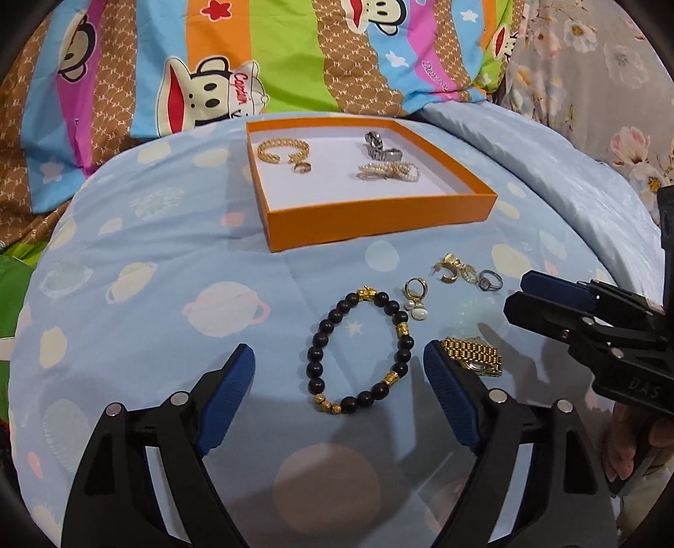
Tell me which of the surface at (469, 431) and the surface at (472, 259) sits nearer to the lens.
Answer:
That would be the surface at (469, 431).
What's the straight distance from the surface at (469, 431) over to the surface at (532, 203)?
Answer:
Somewhere around 35.6cm.
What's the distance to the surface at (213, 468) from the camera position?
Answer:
About 8.2cm from the camera.
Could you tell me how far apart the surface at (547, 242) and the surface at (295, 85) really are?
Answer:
They're about 49.8cm apart.
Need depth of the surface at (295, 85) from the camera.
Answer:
40.4cm.
